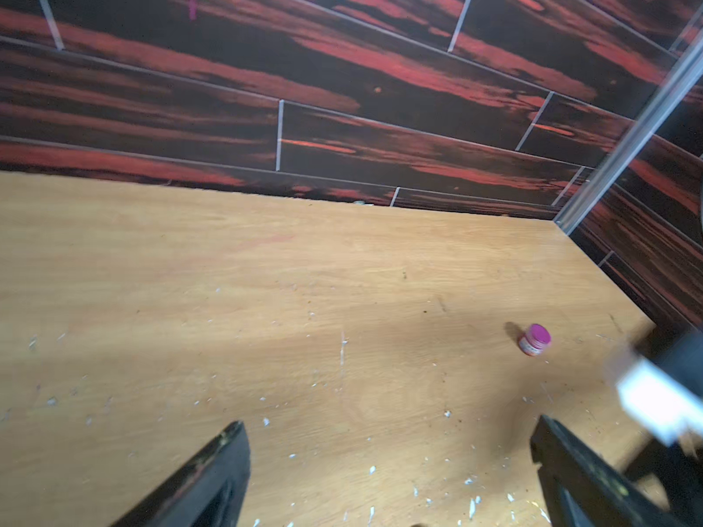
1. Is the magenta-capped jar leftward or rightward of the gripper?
right
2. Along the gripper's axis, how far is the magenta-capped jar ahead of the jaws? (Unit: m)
0.262
